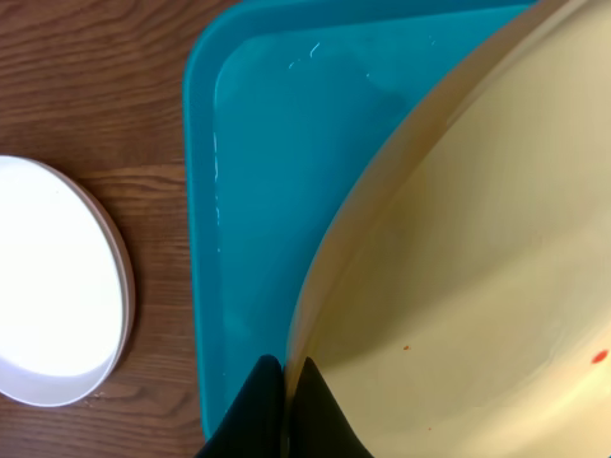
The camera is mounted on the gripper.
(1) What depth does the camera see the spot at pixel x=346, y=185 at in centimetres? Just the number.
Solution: 23.9
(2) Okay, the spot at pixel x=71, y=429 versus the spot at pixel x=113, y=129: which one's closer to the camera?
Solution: spot at pixel x=113, y=129
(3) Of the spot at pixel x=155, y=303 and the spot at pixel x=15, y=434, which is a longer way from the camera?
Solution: spot at pixel x=15, y=434
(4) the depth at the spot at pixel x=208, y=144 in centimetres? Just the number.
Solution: 25.2
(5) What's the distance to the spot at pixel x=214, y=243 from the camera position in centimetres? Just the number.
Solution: 26.2
